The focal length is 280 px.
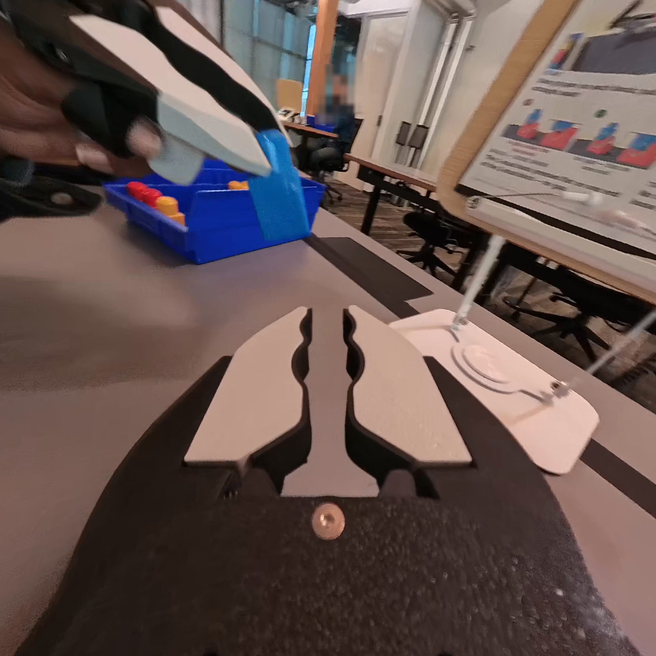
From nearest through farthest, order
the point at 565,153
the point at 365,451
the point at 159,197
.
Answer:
the point at 365,451
the point at 565,153
the point at 159,197

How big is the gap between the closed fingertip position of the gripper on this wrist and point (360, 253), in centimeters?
46.0

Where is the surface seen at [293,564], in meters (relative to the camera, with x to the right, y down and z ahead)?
(-0.006, 0.038, 0.044)

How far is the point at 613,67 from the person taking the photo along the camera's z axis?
0.230m

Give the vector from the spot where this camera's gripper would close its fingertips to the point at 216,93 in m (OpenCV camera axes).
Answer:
(-0.067, -0.133, 0.022)

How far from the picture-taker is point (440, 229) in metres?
2.118

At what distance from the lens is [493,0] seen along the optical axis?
3542 millimetres

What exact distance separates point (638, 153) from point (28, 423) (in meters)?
0.486

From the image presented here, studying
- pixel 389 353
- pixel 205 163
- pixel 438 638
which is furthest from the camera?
pixel 205 163

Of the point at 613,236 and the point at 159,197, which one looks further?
the point at 159,197

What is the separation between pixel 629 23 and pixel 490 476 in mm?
389

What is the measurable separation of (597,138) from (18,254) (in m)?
0.601

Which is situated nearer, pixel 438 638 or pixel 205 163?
pixel 438 638

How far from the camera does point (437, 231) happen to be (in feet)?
6.946

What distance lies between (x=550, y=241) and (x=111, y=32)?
319 mm

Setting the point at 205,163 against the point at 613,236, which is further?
the point at 205,163

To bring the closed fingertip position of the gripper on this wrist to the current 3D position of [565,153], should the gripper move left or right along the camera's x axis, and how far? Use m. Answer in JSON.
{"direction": "right", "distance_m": 0.214}

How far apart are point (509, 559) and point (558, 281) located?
1.732 meters

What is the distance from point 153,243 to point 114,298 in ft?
0.490

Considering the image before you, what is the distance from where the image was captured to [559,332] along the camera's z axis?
2.150 meters

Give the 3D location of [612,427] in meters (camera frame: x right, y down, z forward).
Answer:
(0.322, 0.113, 0.311)

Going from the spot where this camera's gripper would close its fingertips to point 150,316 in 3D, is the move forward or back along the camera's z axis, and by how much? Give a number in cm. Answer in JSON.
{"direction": "forward", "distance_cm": 14.3}

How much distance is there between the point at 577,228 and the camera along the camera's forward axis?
237 millimetres

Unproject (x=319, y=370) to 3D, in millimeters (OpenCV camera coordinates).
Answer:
(-9, 44, 280)

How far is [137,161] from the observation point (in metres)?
0.184

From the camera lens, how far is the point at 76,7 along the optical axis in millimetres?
120

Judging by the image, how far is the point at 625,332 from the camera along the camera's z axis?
8.201ft
